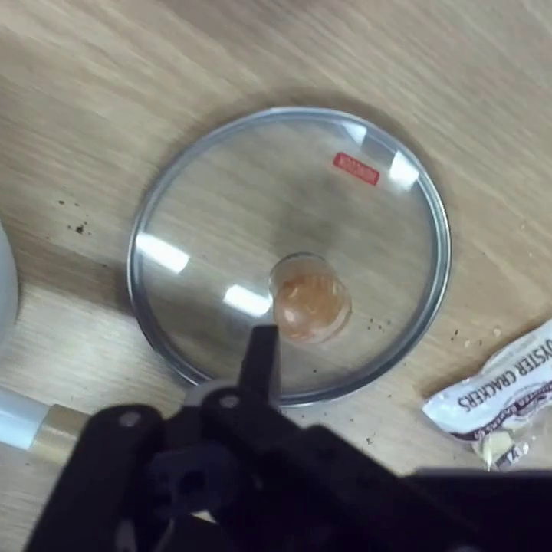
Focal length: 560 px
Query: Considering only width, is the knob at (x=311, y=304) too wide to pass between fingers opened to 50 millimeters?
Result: no
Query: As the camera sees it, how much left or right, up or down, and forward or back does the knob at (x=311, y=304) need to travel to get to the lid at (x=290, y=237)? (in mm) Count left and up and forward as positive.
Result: 13, 34, 49
